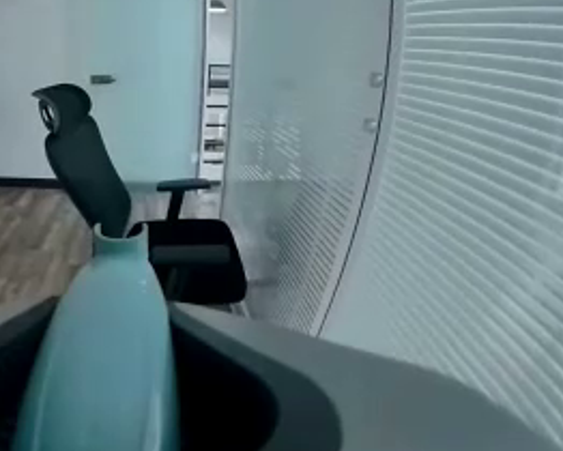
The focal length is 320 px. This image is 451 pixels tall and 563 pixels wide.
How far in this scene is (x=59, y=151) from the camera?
818 millimetres

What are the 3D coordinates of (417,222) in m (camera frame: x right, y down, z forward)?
(0.267, 0.000, 0.689)

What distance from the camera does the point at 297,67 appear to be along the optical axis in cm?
104.2

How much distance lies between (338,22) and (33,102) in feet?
8.116

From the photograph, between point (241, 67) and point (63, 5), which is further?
point (63, 5)

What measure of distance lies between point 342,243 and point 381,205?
0.575ft

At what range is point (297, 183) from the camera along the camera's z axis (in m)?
1.136

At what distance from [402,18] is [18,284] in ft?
6.643

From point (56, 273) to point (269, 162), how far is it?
1391 mm

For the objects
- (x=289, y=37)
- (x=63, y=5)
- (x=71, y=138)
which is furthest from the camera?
(x=63, y=5)

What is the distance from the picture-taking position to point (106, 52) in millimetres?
2032

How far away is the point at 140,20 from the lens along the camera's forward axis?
2025 mm

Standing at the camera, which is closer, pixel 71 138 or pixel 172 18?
pixel 71 138

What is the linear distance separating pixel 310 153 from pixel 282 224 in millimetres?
318

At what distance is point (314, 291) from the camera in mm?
1056

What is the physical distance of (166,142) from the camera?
259.5 centimetres

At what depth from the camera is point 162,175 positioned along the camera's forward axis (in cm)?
272.7

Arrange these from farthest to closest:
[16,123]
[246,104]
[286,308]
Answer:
1. [16,123]
2. [246,104]
3. [286,308]

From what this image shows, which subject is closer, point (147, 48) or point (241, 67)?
point (241, 67)

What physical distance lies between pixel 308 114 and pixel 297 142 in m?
0.111

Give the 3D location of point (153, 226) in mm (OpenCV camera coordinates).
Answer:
(-579, 20, 1458)

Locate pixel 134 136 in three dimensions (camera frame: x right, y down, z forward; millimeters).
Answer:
(-1186, -733, 2455)

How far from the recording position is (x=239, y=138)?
5.378 ft
